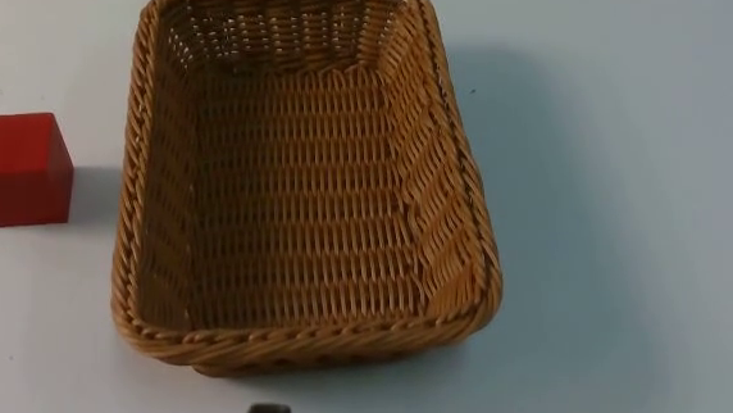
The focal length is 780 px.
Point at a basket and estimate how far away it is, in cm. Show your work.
Location: (132, 244)
Endpoints: (123, 183), (479, 170)
Size in the image = √((479 - 123)² + (183 - 170)²) = 356 px
Actual size ≈ 20.6 cm
Depth = focal length × actual size / size in the image = 780 × 20.6 / 356 = 45.1 cm
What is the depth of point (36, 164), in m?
0.472
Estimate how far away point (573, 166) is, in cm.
54.4
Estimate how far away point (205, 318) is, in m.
0.466
